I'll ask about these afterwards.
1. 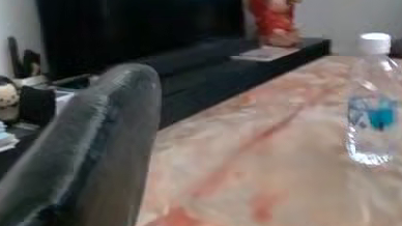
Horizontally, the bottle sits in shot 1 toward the right.
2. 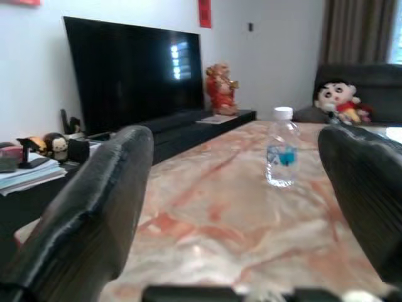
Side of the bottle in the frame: right.
